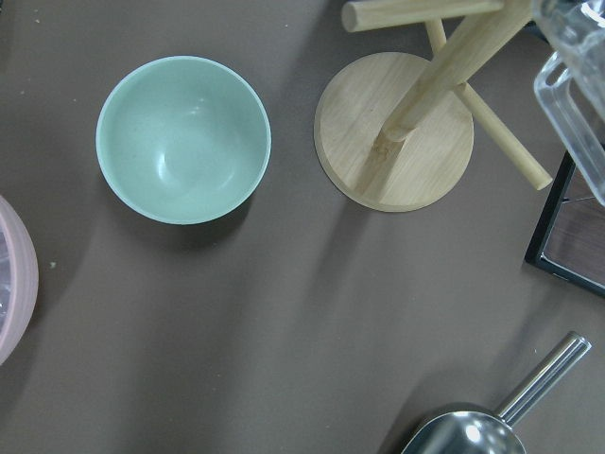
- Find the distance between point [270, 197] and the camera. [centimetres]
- 40.0 centimeters
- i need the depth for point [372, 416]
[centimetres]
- 38.9 centimeters
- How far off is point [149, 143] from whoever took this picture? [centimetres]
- 37.9 centimeters
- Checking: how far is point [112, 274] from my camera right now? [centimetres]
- 38.4 centimeters
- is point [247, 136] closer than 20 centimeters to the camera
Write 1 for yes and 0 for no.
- 0
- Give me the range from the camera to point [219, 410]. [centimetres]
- 38.0 centimeters
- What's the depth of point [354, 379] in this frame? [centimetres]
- 39.1 centimeters
